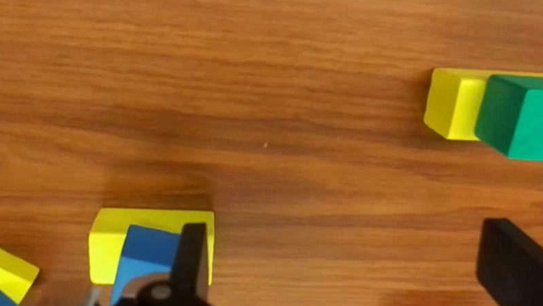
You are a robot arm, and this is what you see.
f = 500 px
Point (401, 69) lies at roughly 248 mm from the camera.
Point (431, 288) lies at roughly 291 mm from the camera.
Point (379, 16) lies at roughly 238 mm from the camera.
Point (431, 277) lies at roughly 289 mm from the camera.
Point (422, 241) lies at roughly 281 mm from the camera.
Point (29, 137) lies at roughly 243 mm from the camera.
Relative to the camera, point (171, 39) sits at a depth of 234 mm.
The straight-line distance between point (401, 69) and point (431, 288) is 131 mm.
